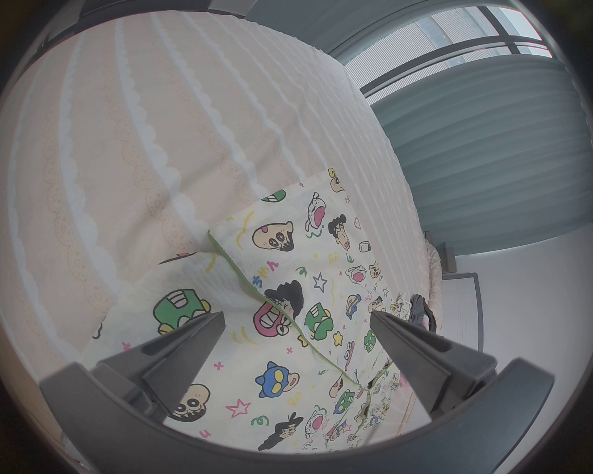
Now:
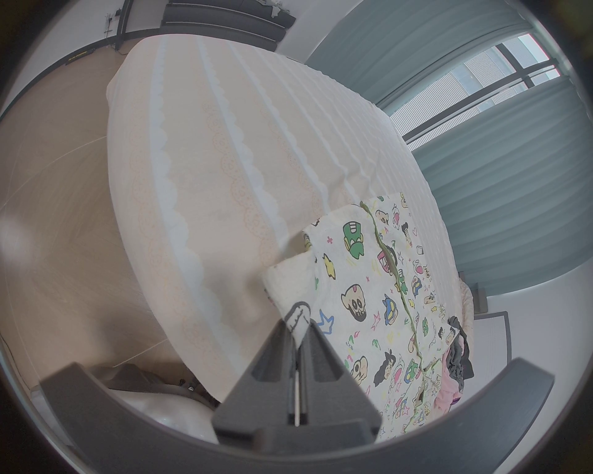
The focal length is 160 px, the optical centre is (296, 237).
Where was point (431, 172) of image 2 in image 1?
[393, 129]
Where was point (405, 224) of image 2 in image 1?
[338, 218]
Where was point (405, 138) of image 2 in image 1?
[363, 90]
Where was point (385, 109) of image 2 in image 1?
[340, 58]
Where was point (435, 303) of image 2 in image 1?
[387, 302]
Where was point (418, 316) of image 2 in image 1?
[355, 339]
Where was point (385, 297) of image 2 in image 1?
[270, 373]
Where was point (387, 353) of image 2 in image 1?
[287, 418]
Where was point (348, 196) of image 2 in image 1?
[174, 230]
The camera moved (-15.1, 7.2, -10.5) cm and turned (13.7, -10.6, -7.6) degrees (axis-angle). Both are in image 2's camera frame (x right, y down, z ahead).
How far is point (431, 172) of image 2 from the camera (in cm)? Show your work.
In image 1: (393, 129)
Lens distortion: too large to triangulate
Depth by eye ≈ 110.4 cm
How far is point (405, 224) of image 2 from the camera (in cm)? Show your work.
In image 1: (338, 218)
Lens distortion: too large to triangulate
Depth by eye ≈ 33.2 cm
